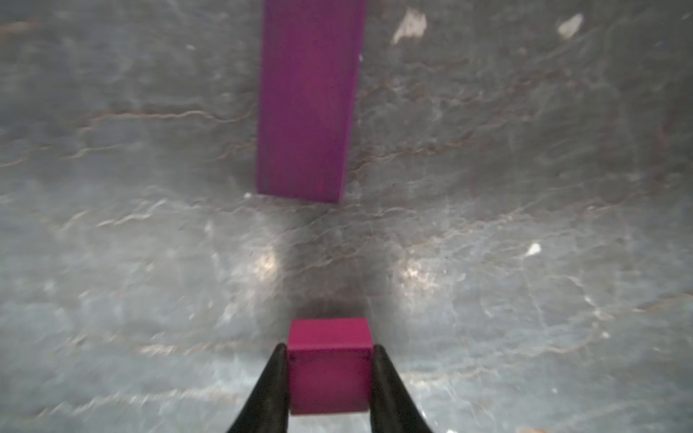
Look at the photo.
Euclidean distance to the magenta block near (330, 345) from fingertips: 1.3 centimeters
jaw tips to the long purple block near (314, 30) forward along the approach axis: 2.1 centimeters
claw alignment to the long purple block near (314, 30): left by 0.7 centimeters; up by 10.1 centimeters
